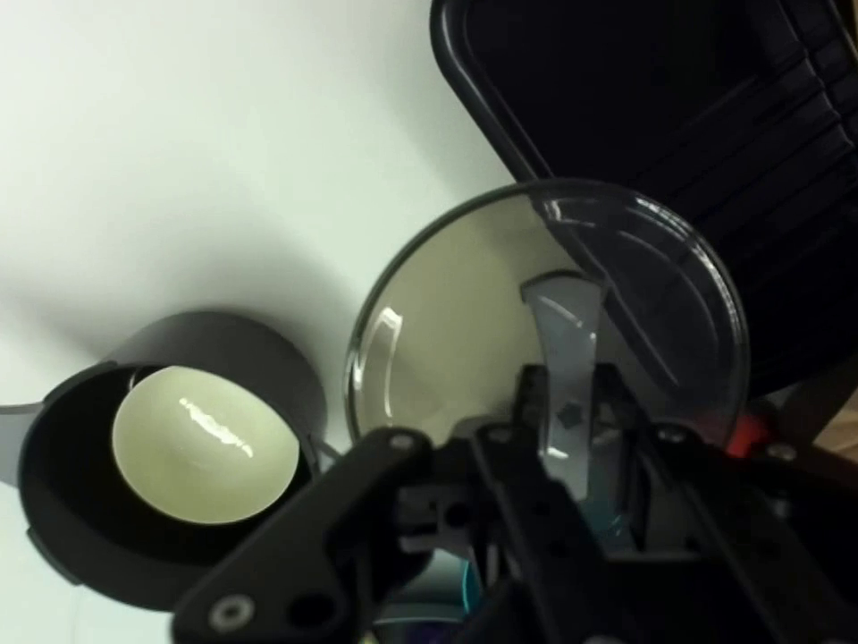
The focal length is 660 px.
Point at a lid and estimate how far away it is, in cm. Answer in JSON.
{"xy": [490, 302], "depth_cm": 18.3}
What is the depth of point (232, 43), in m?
0.277
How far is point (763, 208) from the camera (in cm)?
31.2
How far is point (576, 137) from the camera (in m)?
0.297
